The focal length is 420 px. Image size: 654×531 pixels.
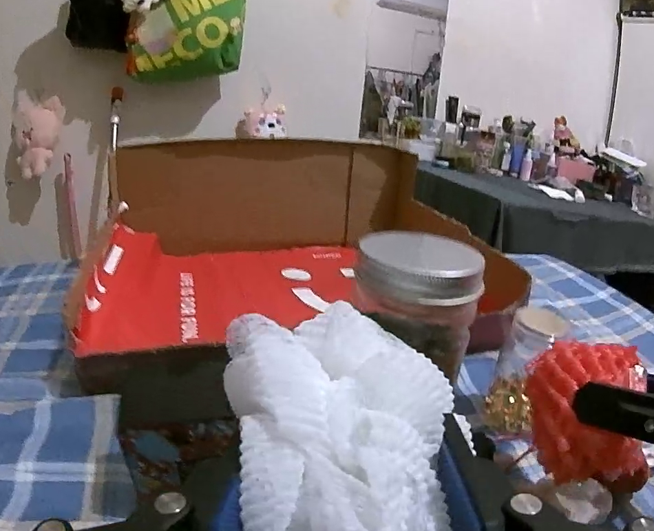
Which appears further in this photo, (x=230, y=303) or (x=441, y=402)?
(x=230, y=303)

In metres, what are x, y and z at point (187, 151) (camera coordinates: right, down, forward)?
(-0.158, -0.132, 0.451)

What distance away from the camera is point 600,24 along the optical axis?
1508mm

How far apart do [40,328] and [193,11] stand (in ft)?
3.253

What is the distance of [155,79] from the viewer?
41.94 inches

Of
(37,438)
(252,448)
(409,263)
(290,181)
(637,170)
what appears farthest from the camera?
(637,170)

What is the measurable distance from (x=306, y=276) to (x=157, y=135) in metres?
1.040

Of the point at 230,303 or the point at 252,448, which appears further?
the point at 230,303

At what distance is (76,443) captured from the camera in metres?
0.204

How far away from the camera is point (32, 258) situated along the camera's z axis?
1.231m

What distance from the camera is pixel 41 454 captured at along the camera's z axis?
0.191 m

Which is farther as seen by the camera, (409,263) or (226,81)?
(226,81)

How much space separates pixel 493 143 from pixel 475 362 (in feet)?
4.012

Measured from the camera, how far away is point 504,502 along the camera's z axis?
70 mm

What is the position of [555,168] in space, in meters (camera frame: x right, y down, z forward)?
(0.837, -0.385, 1.382)

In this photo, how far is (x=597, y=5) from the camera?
4.798 feet

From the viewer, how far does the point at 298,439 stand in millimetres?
89

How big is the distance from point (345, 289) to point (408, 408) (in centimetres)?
34.2

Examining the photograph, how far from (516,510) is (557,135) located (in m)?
1.900

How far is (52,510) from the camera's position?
15.7cm

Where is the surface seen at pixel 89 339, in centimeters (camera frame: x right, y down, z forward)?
(-17.1, 4.8, 26.4)

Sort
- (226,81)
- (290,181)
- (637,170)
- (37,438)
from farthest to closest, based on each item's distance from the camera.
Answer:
(637,170) > (226,81) > (290,181) > (37,438)

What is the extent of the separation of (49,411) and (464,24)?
5.577ft
